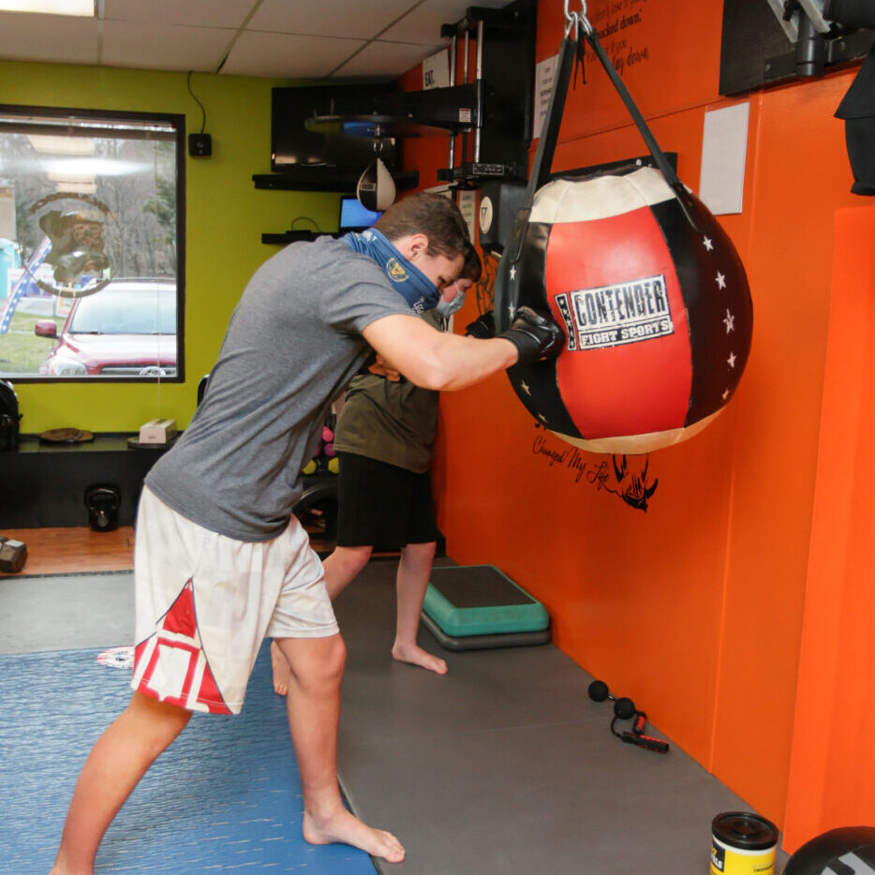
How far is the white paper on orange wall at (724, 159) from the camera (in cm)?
256.1
